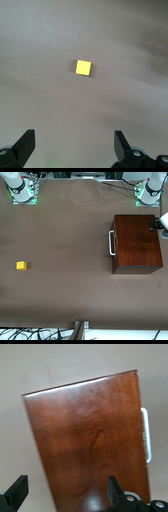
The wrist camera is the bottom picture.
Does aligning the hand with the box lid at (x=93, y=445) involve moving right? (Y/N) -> Y
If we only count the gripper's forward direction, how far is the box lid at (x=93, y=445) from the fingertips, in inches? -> 6 inches
